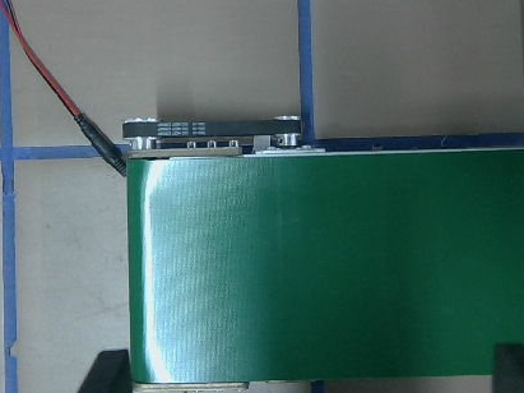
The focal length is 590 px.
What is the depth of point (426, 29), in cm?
46.6
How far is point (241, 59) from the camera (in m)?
0.468
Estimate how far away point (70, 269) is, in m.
0.467
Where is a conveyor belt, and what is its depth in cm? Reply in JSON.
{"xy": [384, 260], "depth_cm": 39.2}
